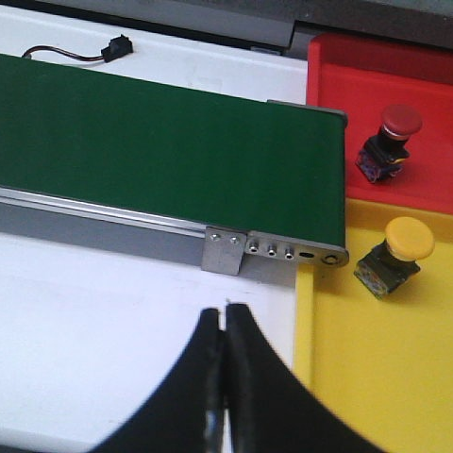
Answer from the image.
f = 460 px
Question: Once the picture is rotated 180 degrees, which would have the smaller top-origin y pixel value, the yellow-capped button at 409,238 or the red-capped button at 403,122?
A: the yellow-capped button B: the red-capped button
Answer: A

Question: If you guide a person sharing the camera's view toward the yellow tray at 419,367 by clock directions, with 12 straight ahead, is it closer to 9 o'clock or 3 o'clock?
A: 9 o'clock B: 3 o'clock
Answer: B

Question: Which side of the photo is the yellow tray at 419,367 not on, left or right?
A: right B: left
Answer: B

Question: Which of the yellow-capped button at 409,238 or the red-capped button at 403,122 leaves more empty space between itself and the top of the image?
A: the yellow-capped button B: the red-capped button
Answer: A

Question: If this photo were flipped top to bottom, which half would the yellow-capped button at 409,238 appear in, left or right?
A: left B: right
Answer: B

